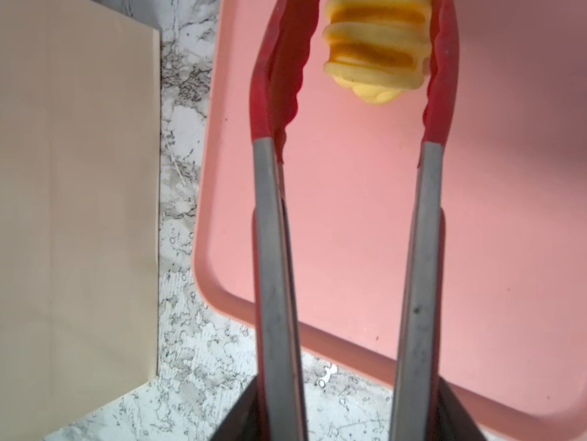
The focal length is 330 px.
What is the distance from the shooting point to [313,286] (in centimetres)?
23.2

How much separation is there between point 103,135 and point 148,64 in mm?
68

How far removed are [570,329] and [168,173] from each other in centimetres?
30.0

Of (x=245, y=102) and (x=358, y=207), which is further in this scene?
(x=245, y=102)

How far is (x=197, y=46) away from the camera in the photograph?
0.904ft

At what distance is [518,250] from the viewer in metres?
0.163

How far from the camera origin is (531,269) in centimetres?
16.1

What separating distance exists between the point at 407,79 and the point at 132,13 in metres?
0.274

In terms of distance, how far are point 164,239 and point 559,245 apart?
0.290m

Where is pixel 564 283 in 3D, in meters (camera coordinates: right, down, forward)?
(0.141, 0.031, 0.153)

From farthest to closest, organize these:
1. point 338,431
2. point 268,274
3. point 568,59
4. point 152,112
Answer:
point 152,112 → point 338,431 → point 568,59 → point 268,274

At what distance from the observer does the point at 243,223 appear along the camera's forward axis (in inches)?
10.21

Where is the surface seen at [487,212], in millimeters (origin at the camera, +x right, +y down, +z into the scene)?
(108, -4, 170)

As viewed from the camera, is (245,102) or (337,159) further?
(245,102)

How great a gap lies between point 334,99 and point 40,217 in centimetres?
20.1

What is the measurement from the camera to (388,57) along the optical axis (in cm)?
14.5

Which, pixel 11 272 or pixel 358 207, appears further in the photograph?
pixel 11 272

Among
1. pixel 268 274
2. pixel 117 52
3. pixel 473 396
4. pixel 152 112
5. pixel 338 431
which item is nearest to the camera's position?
pixel 268 274

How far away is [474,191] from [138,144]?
255 mm

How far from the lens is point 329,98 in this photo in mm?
214

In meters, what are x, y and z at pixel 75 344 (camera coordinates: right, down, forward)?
(-0.150, 0.082, 0.272)

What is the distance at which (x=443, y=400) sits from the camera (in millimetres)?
77

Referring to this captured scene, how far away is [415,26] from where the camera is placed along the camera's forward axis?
14.1cm
